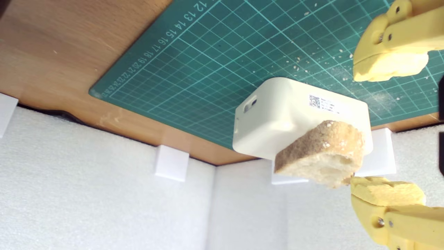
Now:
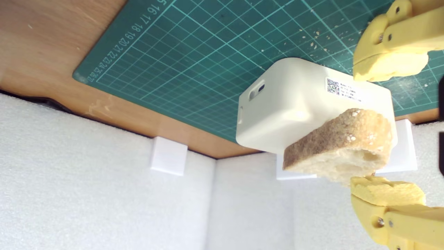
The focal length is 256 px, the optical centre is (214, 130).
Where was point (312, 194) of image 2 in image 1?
[304, 197]
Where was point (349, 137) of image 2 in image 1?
[325, 144]
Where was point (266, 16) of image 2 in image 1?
[256, 46]
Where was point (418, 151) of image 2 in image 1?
[396, 156]
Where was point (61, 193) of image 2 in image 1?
[74, 197]
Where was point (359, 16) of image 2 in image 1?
[332, 45]
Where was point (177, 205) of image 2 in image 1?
[179, 209]
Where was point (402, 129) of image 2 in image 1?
[382, 137]
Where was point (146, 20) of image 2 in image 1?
[157, 49]
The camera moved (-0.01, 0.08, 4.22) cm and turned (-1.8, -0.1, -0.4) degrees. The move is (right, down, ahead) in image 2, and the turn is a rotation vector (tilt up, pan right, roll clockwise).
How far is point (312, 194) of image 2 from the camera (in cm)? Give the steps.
In image 1: (304, 197)
Lens distortion: small
Without the rotation = (304, 197) rotated by (1.8, 0.1, 0.4) degrees = (303, 189)
Disparity in x = 303 - 312 = -9 px, too small to triangulate
Depth ≈ 42.5 cm
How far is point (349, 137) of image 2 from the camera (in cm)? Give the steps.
In image 1: (325, 144)
Lens distortion: small
Without the rotation = (325, 144) rotated by (1.8, 0.1, 0.4) degrees = (325, 137)
Disparity in x = 325 - 349 = -24 px
Pixels from centre = 325 - 214 = 111 px
Depth = (focal length × move right - pixels from centre × move ahead) / disparity = (256 × (-0.01) - 111 × 4.22) / (-24) = (-2.56 - 468.42) / (-24) = -470.98 / (-24) = 19.6 cm
